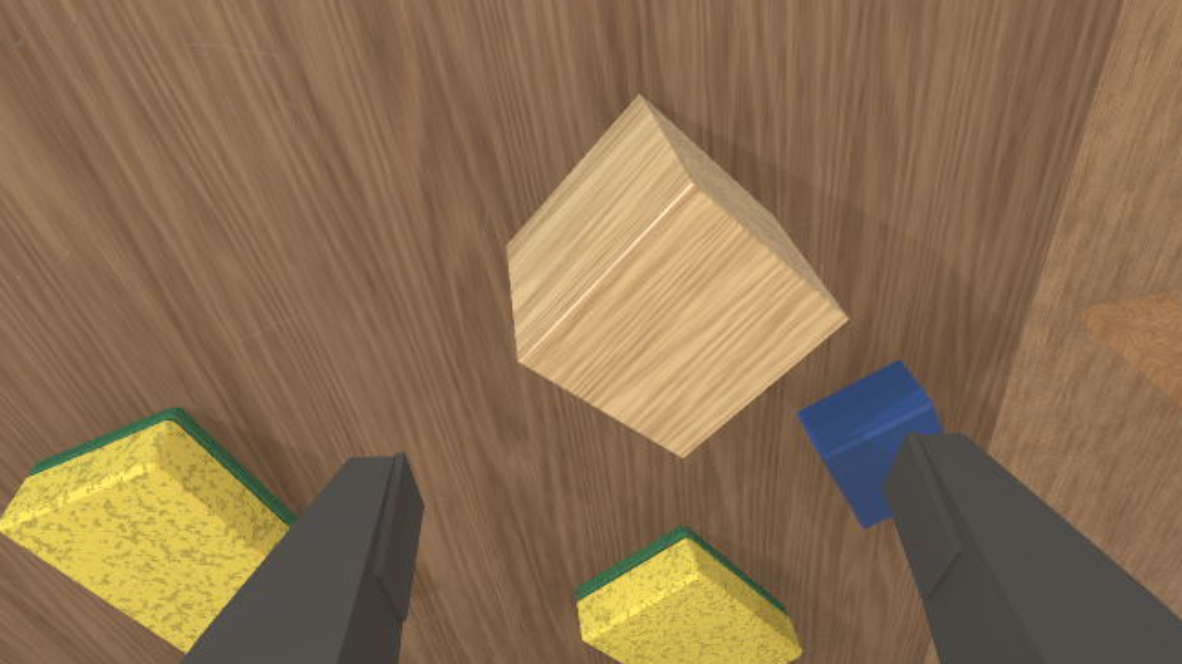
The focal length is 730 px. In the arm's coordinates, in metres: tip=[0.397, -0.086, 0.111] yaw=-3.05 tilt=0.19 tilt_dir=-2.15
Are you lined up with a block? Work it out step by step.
Block: at (661, 286)
Going straight down, the gripper lands at: (613, 325)
Error right in the picture ≈ 0.011 m
Error up in the picture ≈ 0.010 m
Picture right, in the arm's axes = (cos(yaw), sin(yaw)) = (cos(-3.05), sin(-3.05)) = (-0.996, -0.091)
Picture up, in the arm's axes = (-sin(yaw), cos(yaw)) = (0.091, -0.996)
Move = error right · picture right + error up · picture up = 0.011 · (-0.996, -0.091) + 0.010 · (0.091, -0.996) = (-0.010, -0.011) m
Goal = tip + move = (0.397, -0.086) + (-0.010, -0.011) = (0.387, -0.097) m
Distance to move = √((-0.010)² + (-0.011)²) = 0.015 m
Lined up (within 0.02 m)? 0.015 < 0.02, so yes
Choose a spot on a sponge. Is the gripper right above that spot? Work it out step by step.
Sponge: at (150, 522)
Going straight down, the gripper lands at: (613, 325)
Error right in the picture ≈ -0.146 m
Error up in the picture ≈ -0.079 m
Picture right, in the arm's axes = (cos(yaw), sin(yaw)) = (cos(-3.05), sin(-3.05)) = (-0.996, -0.091)
Picture up, in the arm's axes = (-sin(yaw), cos(yaw)) = (0.091, -0.996)
Move = error right · picture right + error up · picture up = -0.146 · (-0.996, -0.091) + (-0.079) · (0.091, -0.996) = (0.138, 0.092) m
Goal = tip + move = (0.397, -0.086) + (0.138, 0.092) = (0.535, 0.006) m
Distance to move = √(0.138² + 0.092²) = 0.166 m
Lined up (within 0.02 m)? 0.166 ≥ 0.02, so no
